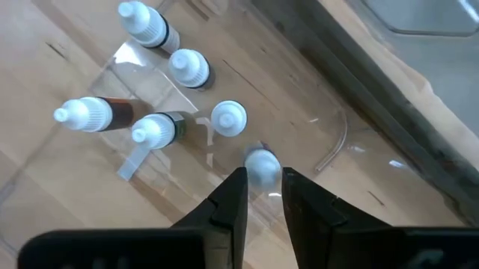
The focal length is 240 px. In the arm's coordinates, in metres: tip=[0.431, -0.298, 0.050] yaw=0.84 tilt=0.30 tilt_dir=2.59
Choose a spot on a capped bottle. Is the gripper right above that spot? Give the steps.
Capped bottle: at (261, 167)
Going straight down, the gripper lands at: (266, 172)
Error right in the picture ≈ -0.002 m
Error up in the picture ≈ 0.002 m
Picture right, in the arm's axes = (cos(yaw), sin(yaw)) = (cos(0.84), sin(0.84)) = (0.667, 0.745)
Picture up, in the arm's axes = (-sin(yaw), cos(yaw)) = (-0.745, 0.667)
Move = error right * picture right + error up * picture up = -0.002 * (0.667, 0.745) + 0.002 * (-0.745, 0.667) = (-0.003, 0.000) m
New position = tip + move = (0.431, -0.298) + (-0.003, 0.000) = (0.428, -0.298) m
Length of the move = sqrt((-0.003)^2 + 0.000^2) = 0.003 m
Lined up (within 0.02 m)? 0.003 < 0.02, so yes
